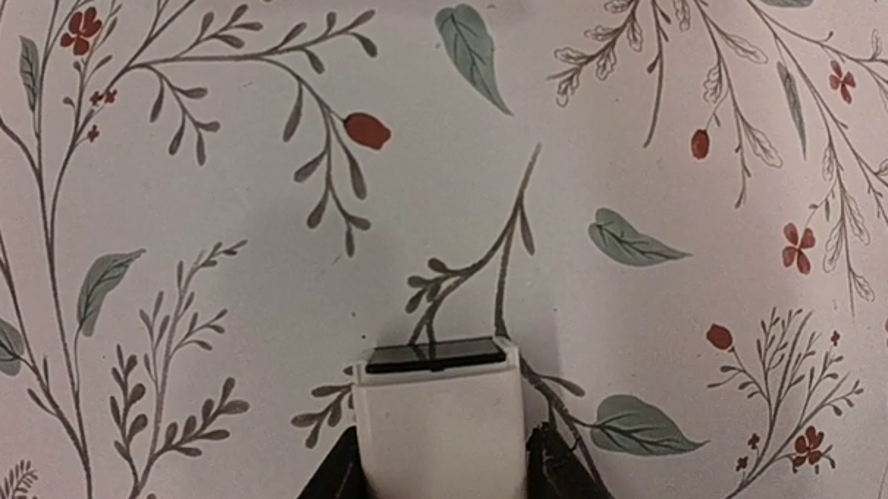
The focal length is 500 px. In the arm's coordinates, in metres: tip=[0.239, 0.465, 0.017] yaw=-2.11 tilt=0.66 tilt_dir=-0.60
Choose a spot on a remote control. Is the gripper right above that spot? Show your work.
Remote control: at (439, 429)
Where the gripper would land: (447, 445)
Offset right in the image ≈ -0.003 m
Offset up in the image ≈ 0.009 m
Image right, in the arm's axes = (cos(yaw), sin(yaw)) = (cos(-2.11), sin(-2.11)) = (-0.513, -0.858)
Image up, in the arm's axes = (-sin(yaw), cos(yaw)) = (0.858, -0.513)
Move = offset right × image right + offset up × image up = -0.003 × (-0.513, -0.858) + 0.009 × (0.858, -0.513) = (0.009, -0.002) m
New position = tip + move = (0.239, 0.465) + (0.009, -0.002) = (0.248, 0.463) m
Distance to move = √(0.009² + (-0.002)²) = 0.009 m
Lined up (within 0.02 m)? 0.009 < 0.02, so yes
